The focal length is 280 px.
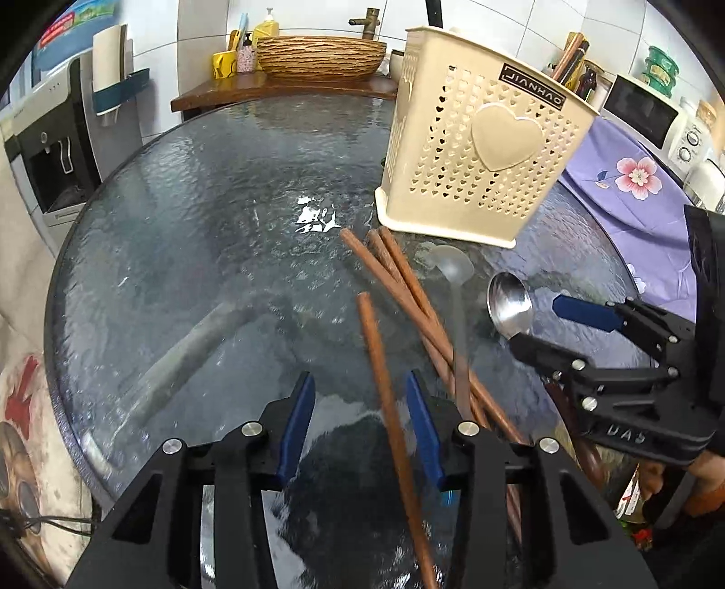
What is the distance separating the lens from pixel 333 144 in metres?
0.303

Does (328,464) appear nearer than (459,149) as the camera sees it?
Yes

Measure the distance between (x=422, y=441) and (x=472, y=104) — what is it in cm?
17.6

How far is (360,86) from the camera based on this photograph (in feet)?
1.864

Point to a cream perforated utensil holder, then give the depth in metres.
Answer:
(480, 149), 0.150 metres

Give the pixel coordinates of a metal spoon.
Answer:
(510, 308)

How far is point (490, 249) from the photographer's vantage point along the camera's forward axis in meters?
0.224

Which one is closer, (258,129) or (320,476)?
(320,476)

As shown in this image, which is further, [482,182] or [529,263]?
[529,263]

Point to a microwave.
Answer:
(652,113)

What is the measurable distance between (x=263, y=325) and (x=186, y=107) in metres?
0.756

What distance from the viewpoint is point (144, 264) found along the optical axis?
0.526ft

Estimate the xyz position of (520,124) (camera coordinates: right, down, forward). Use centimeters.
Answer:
(10.3, -11.7, 13.0)

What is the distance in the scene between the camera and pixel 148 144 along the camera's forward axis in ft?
0.919

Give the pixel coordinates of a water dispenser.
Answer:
(50, 149)

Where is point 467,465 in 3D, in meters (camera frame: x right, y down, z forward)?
(0.028, 0.043, 0.061)

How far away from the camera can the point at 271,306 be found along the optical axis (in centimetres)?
15.9

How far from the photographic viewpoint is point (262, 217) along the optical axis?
8.00 inches

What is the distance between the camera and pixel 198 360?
5.16 inches

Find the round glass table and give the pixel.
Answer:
(190, 227)

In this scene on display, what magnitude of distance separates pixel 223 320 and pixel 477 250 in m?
0.202

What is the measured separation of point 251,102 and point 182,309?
19.56 inches

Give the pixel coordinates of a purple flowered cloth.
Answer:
[634, 181]
